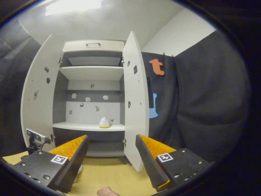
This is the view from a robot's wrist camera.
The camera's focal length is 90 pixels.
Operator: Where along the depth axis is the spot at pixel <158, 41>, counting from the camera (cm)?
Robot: 158.7 cm
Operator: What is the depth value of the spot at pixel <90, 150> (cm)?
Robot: 44.4 cm
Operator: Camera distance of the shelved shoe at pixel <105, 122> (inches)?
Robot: 20.0 in
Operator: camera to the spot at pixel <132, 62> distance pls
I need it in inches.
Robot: 16.6 in
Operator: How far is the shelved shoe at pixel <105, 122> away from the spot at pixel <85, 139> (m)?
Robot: 0.413 m
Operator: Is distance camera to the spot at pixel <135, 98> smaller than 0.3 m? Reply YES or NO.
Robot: NO
